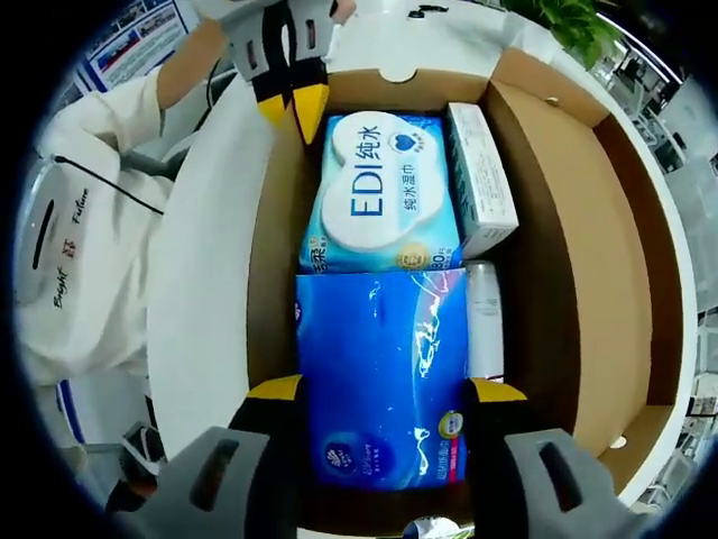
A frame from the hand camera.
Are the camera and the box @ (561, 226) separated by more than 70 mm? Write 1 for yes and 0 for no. 1
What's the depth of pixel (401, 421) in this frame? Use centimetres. 10.2 cm
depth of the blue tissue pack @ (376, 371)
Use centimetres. 11.0 cm
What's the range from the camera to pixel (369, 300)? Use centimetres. 12.0 cm
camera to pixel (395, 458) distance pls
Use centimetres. 9.6 cm
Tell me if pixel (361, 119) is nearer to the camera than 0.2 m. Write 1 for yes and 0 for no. 1
